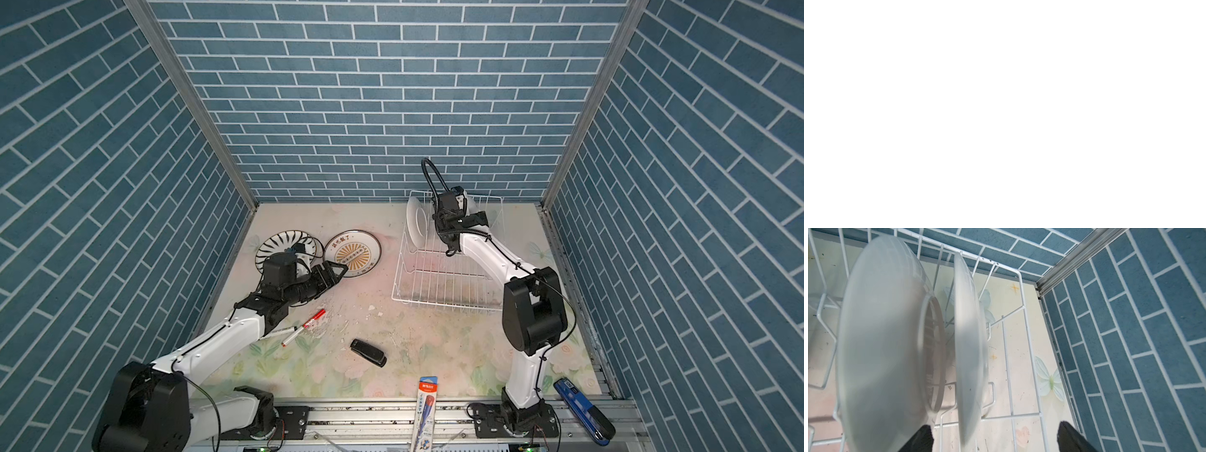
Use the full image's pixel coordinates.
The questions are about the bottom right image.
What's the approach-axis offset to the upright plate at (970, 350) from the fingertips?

31mm or so.

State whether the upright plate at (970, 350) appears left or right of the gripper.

Pretty sure it's left.

